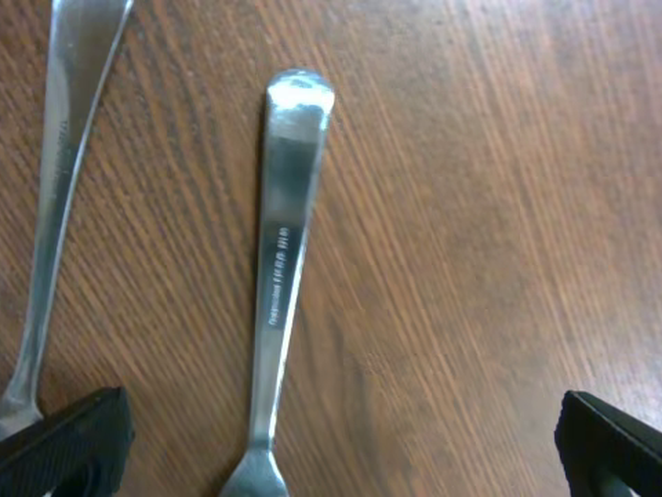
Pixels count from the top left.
Q1. In which direction and by how much should the end effector translate sideways to align with the metal spoon near (87, 20)? Use a full sentence.
A1. Compared with the fingertips, the metal spoon near (87, 20) sits off to the side by 0.070 meters left.

Q2. How far forward of the tool tip is the metal spoon near (87, 20), along the tool axis? Use a full sentence.
A2. Only counting the approach direction, the metal spoon near (87, 20) is forward of the fingertip plane by 0.066 meters.

